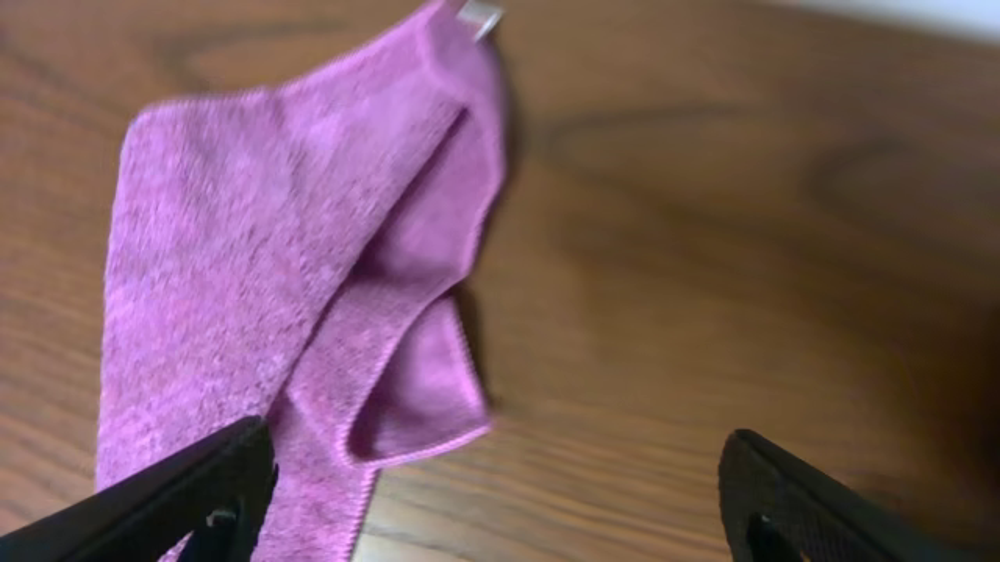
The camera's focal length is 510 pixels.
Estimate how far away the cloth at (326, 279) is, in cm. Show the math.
Actual span ≈ 15.8 cm
Endpoints: (106, 266), (453, 287)
Span in the image = sqrt((453 - 106)^2 + (287 - 266)^2) = 348 px
Distance from the camera = focal length * actual span / span in the image = 510 * 15.8 / 348 = 23.2 cm
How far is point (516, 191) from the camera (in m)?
0.241
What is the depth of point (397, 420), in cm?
21.5
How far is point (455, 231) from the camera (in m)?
0.235
